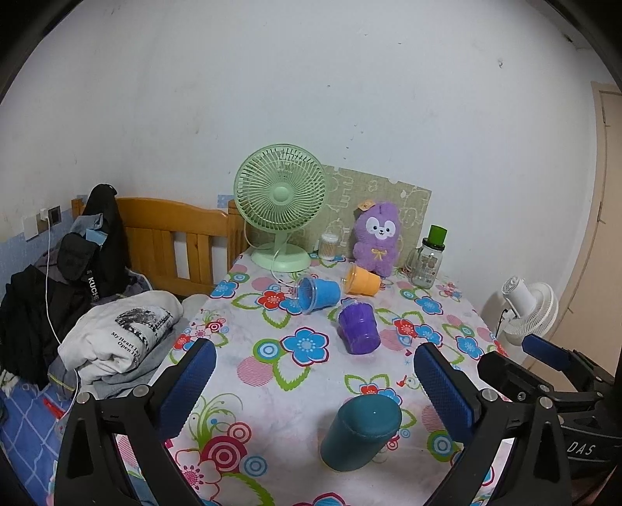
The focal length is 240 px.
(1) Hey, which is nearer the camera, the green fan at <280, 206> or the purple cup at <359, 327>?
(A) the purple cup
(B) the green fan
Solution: (A)
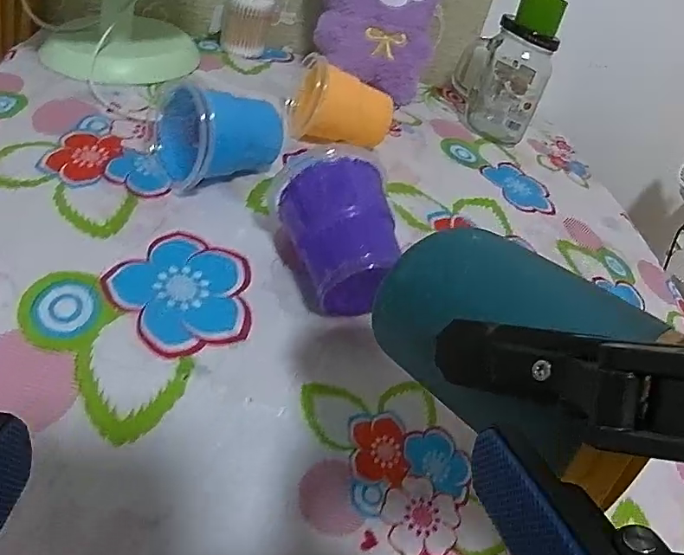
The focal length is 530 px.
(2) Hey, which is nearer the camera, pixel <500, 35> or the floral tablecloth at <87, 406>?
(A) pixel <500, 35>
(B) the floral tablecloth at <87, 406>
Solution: (B)
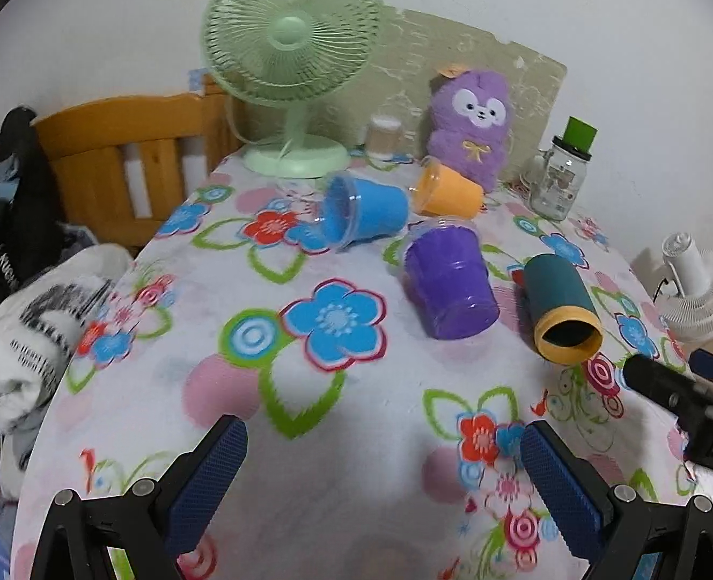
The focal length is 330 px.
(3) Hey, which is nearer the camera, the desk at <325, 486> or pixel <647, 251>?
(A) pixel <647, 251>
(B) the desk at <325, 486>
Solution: (B)
